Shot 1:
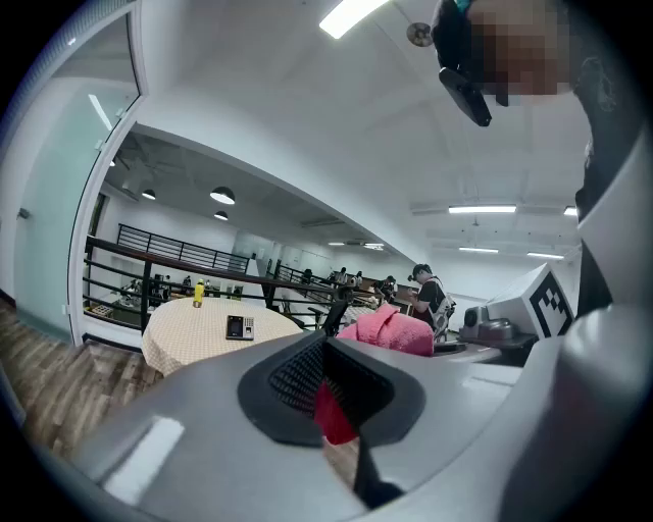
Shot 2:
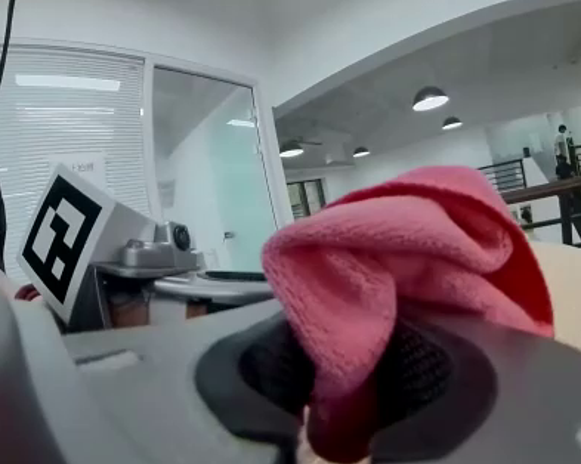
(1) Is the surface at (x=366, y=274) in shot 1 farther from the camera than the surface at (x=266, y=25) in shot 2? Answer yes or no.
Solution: yes
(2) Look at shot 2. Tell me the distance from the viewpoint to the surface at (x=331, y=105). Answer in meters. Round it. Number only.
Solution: 5.3
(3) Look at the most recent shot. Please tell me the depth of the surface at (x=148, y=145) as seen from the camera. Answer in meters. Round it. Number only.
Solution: 1.4
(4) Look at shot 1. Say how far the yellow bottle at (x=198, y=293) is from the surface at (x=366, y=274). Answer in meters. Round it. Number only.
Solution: 7.7
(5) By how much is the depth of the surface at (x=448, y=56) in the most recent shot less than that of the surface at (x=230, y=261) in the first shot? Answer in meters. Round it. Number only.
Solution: 4.0
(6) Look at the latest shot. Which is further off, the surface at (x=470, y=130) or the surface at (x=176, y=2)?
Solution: surface at (x=470, y=130)
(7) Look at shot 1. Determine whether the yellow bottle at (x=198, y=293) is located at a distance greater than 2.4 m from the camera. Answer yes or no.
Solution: no
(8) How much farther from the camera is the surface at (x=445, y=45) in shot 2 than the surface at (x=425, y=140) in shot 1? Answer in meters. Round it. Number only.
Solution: 0.6
